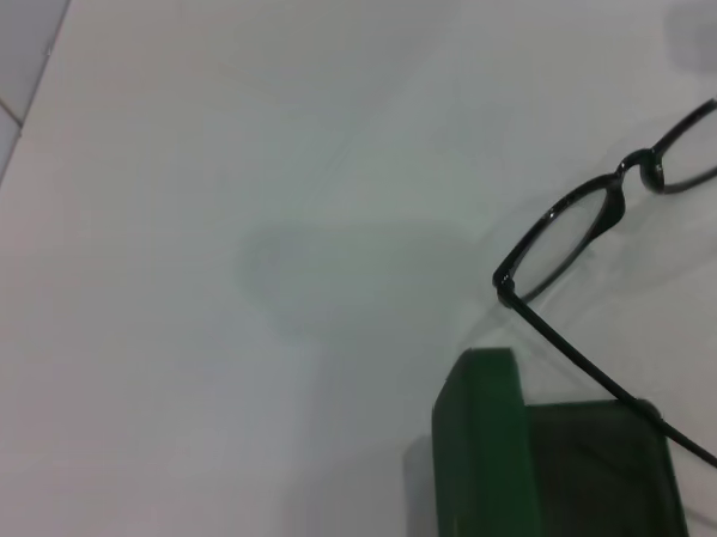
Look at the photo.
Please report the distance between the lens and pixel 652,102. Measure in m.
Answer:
0.340m
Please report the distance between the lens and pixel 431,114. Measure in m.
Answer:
0.362m
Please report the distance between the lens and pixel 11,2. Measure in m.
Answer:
0.390m
